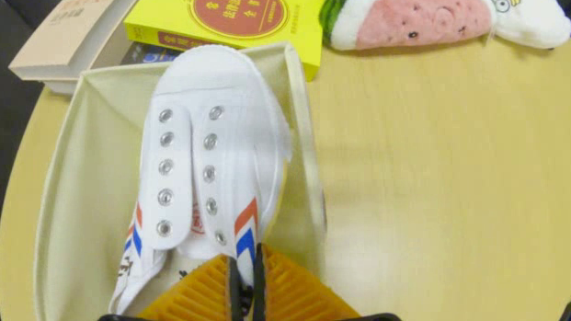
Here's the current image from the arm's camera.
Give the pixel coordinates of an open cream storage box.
86,177

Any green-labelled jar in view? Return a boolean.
False

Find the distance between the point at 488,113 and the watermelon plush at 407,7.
19.3 cm.

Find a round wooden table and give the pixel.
467,177

